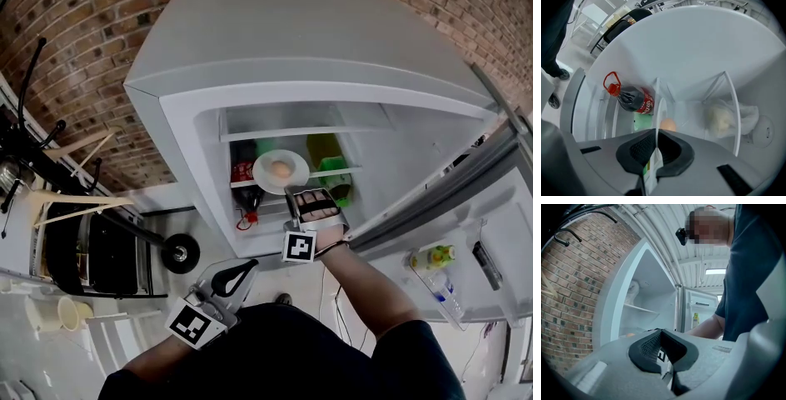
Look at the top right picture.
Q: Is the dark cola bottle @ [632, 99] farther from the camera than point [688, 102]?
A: Nope.
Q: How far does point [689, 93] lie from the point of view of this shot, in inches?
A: 11.3 in.
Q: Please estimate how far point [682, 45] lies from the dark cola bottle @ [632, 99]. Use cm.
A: 19.5 cm.
